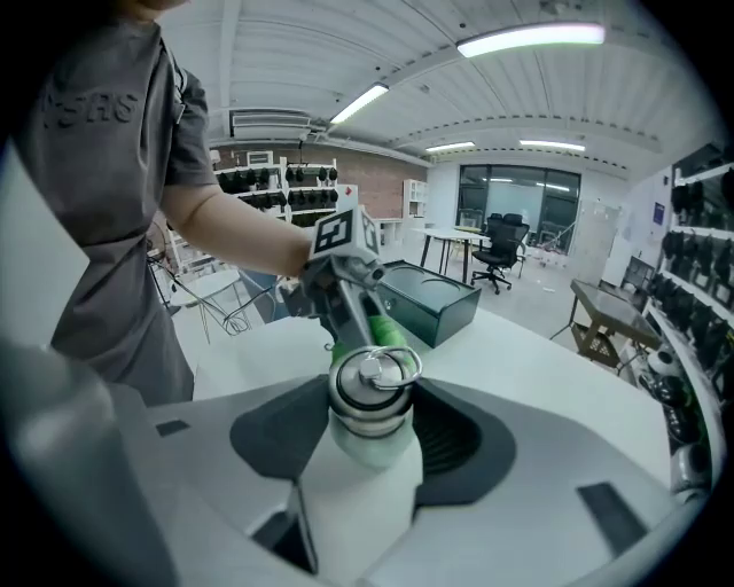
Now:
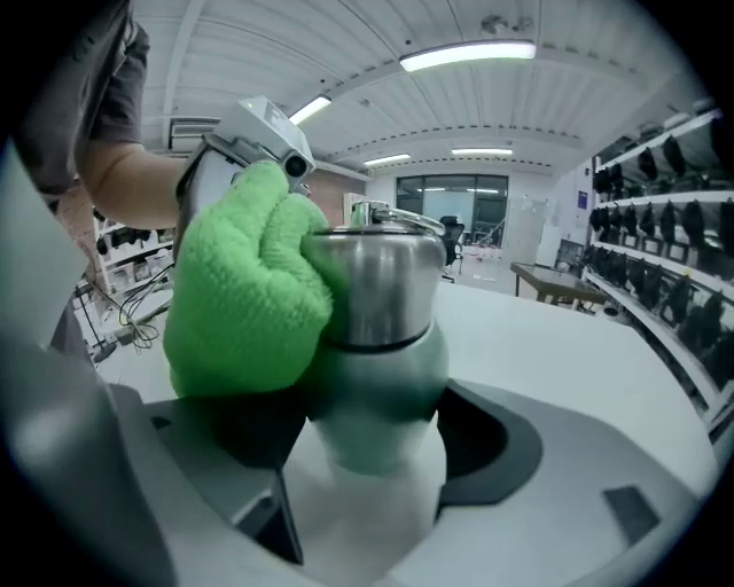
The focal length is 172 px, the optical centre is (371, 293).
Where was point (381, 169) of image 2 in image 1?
[444, 155]
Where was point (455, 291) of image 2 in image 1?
[491, 324]
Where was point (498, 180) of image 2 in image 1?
[569, 177]
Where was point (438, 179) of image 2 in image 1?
[505, 169]
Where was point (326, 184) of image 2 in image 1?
[386, 169]
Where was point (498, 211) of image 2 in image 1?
[568, 212]
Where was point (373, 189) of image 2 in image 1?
[435, 176]
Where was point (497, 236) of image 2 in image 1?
[564, 241]
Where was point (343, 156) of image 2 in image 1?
[404, 142]
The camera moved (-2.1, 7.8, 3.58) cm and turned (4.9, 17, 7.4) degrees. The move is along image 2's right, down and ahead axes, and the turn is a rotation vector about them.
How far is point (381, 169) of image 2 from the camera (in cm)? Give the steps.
Match in image 1: (444, 155)
Lens distortion: too large to triangulate
Depth by eye ≈ 531.4 cm
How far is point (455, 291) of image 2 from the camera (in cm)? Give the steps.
Match in image 1: (491, 324)
Lens distortion: too large to triangulate
Depth by eye ≈ 36.7 cm
